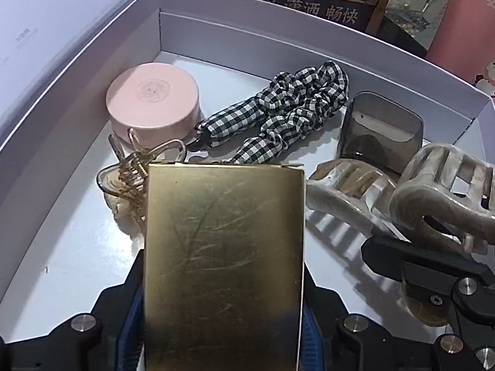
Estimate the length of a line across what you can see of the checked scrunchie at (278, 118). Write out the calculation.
True size: about 3.4 cm
Opposite edges: (256, 94), (288, 147)
Apparent size = sqrt((288 - 256)^2 + (147 - 94)^2) = 62 px
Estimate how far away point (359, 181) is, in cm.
12.6
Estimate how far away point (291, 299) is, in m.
0.09
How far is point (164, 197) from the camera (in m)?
0.09
